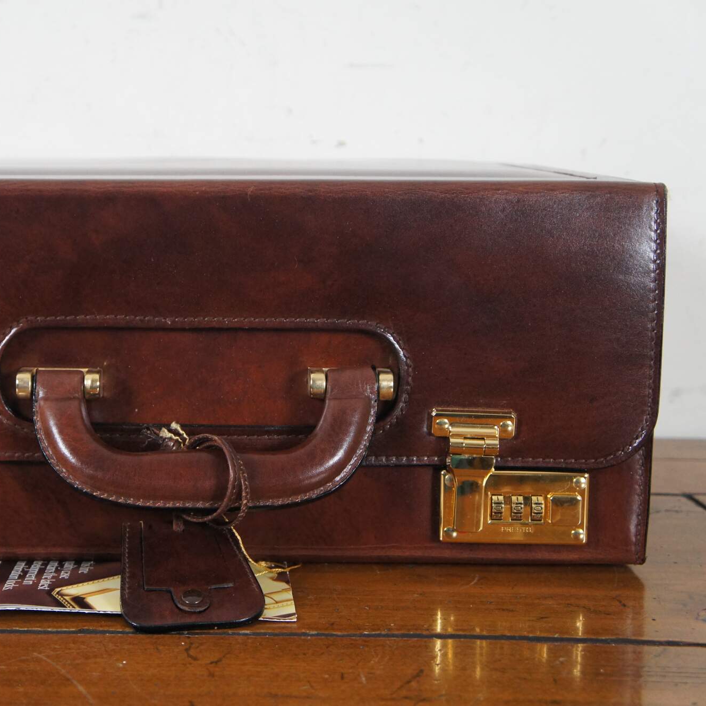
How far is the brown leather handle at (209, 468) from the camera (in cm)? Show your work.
Edge pixels: (36, 438), (371, 438)
True span: about 16.4 cm
Span in the image = 371 - 36 = 335 px
Focal length: about 1270 px
Distance from the camera = focal length * true span / span in the image = 1270 * 16.4 / 335 = 62.2 cm
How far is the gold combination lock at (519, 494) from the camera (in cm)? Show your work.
Edge pixels: (440, 478), (589, 478)
True span: about 7.4 cm
Span in the image = 589 - 440 = 149 px
Distance from the camera = focal length * true span / span in the image = 1270 * 7.4 / 149 = 63.1 cm
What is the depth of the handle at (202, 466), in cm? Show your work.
Edge pixels: (36, 438), (371, 438)
True span: about 16.4 cm
Span in the image = 371 - 36 = 335 px
Distance from the camera = focal length * true span / span in the image = 1270 * 16.4 / 335 = 62.2 cm
